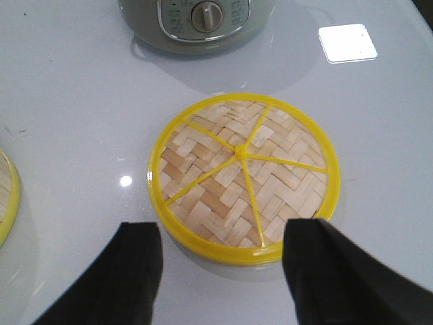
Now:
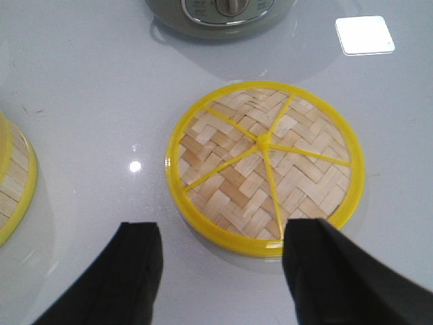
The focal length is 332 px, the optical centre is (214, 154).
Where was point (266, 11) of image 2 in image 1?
[241, 26]
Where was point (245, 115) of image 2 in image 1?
[224, 127]
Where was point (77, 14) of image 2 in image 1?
[58, 34]
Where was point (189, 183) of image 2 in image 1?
[171, 196]
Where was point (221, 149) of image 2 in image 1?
[201, 161]
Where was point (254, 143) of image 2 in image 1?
[233, 153]
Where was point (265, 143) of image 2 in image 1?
[243, 154]
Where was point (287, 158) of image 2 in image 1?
[265, 167]
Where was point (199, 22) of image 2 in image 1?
[177, 38]
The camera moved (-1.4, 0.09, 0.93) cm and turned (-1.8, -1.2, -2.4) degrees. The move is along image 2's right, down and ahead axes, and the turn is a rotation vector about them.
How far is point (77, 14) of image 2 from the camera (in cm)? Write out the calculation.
Match in image 1: (58, 34)
Lens distortion: small
Without the rotation = (58, 34) rotated by (1.8, 1.2, 2.4) degrees = (70, 17)
Parallax in x = 70 - 77 = -7 px, too small to triangulate
Depth ≈ 54.8 cm
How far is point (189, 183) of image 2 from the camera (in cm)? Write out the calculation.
Match in image 1: (171, 196)
Lens distortion: small
Without the rotation = (171, 196) rotated by (1.8, 1.2, 2.4) degrees = (177, 184)
Parallax in x = 177 - 189 = -12 px
Pixels from centre = 177 - 214 = -37 px
Depth = (focal length * move right - pixels from centre * move ahead) / parallax = (332 * (-1.4) - (-37) * 0.93) / (-12) = (-464.8 - (-34.41)) / (-12) = -430.39 / (-12) = 35.9 cm
